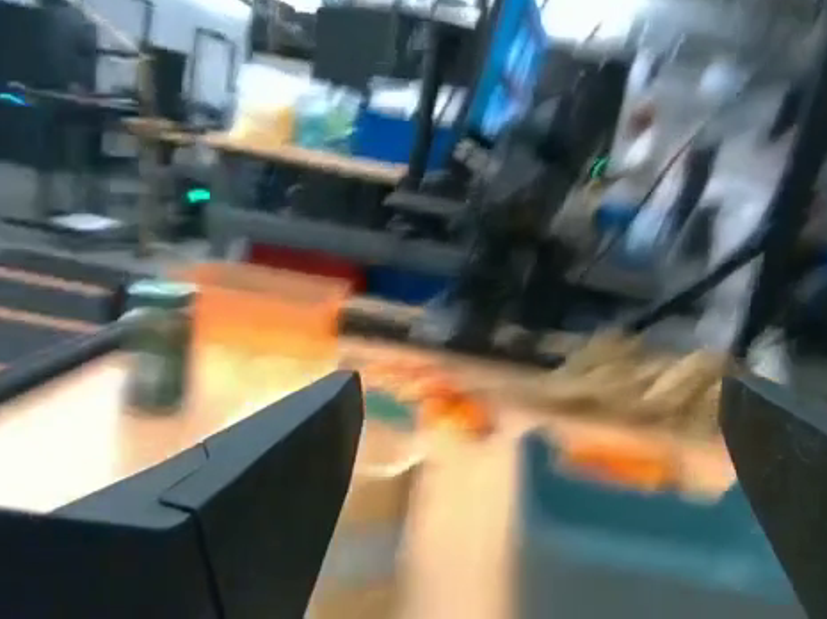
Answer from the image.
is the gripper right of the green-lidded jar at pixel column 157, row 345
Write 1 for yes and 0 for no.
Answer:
1
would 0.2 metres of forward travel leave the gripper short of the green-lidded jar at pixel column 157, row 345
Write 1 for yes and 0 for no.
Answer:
1
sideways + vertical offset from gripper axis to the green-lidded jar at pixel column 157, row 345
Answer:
left: 0.277 metres; down: 0.135 metres
